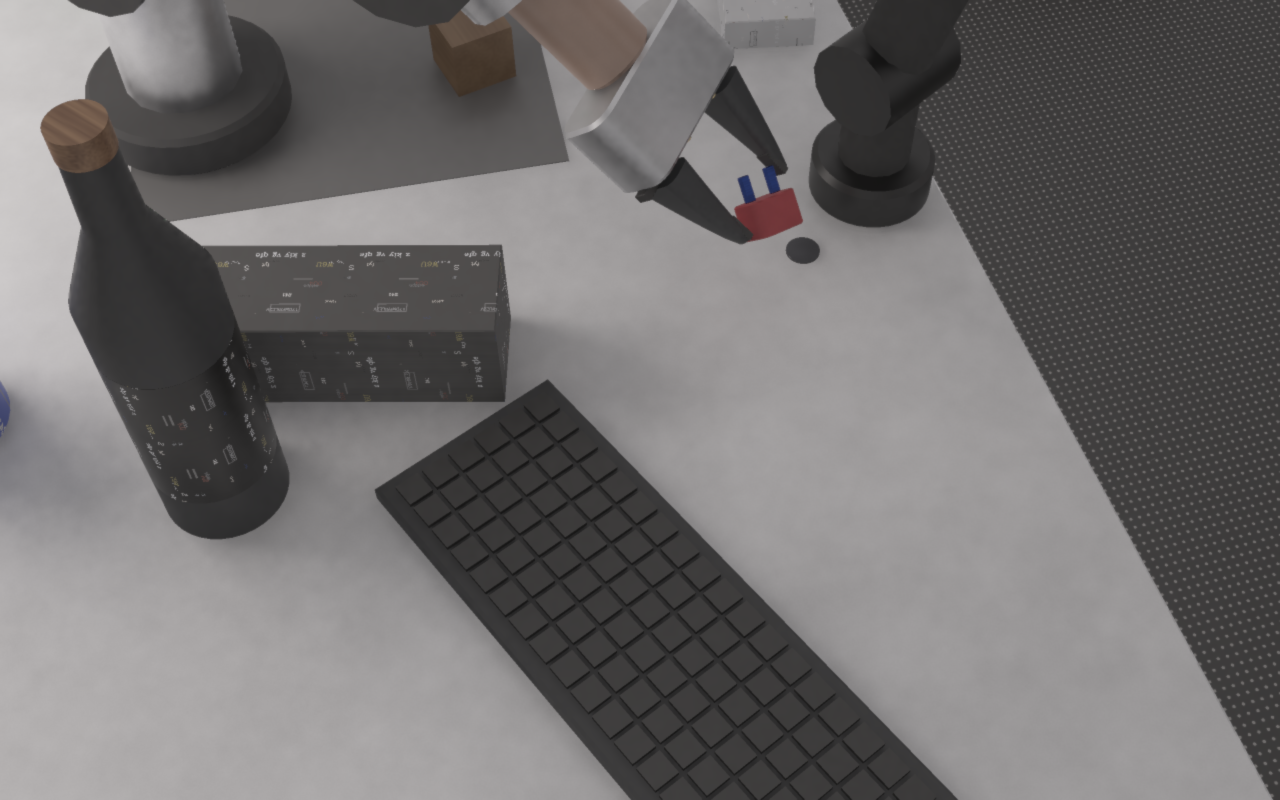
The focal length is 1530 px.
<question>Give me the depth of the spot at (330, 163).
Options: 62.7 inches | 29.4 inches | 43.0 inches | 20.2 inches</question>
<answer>43.0 inches</answer>
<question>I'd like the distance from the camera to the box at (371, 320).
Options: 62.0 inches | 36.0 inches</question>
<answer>36.0 inches</answer>
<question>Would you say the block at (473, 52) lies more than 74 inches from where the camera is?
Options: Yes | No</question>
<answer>No</answer>
